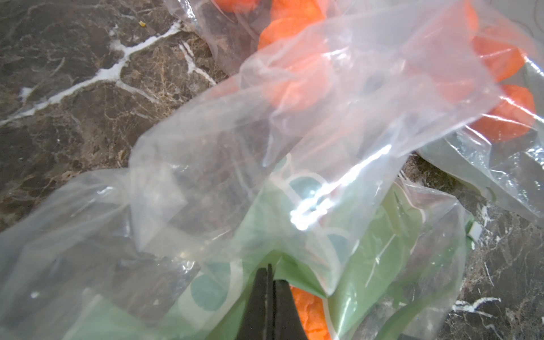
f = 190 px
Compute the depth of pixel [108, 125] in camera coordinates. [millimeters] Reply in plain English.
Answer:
The camera sees pixel [108, 125] at a depth of 158 millimeters.
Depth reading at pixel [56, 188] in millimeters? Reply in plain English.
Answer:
The z-distance from the camera to pixel [56, 188] is 142 millimeters.
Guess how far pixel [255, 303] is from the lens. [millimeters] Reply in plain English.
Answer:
Pixel [255, 303] has a depth from the camera of 71 millimeters.
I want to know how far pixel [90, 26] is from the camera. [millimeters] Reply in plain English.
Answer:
Relative to the camera, pixel [90, 26] sits at a depth of 168 millimeters.
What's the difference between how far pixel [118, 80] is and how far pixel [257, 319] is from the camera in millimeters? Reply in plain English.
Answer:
How much farther pixel [118, 80] is than pixel [257, 319] from the camera: 102 millimeters.
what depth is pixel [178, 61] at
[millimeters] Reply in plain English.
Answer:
Along the camera's viewing axis, pixel [178, 61] is 183 millimeters out.
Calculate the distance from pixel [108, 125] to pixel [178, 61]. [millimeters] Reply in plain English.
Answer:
Taking depth into account, pixel [108, 125] and pixel [178, 61] are 82 millimeters apart.
